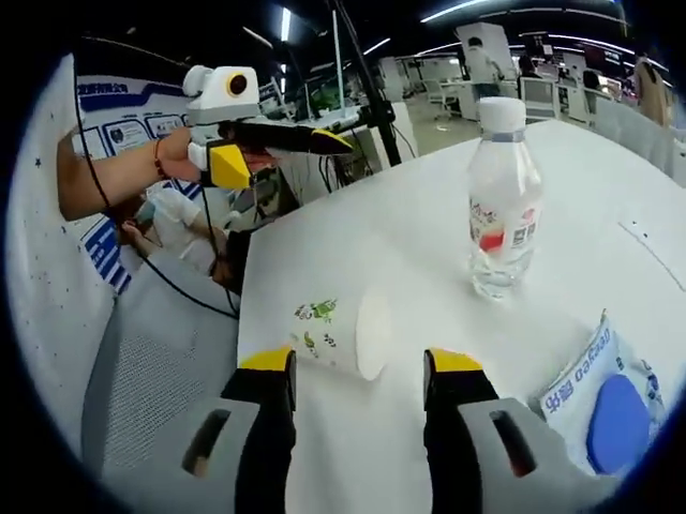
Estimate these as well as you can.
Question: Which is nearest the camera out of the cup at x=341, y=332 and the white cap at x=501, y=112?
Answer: That's the white cap.

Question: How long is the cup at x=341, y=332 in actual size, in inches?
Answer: Around 4 in long.

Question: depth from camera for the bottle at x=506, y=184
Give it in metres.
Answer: It's 0.11 m away.

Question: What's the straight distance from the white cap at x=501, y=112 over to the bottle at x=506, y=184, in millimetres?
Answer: I'd say 45 mm.

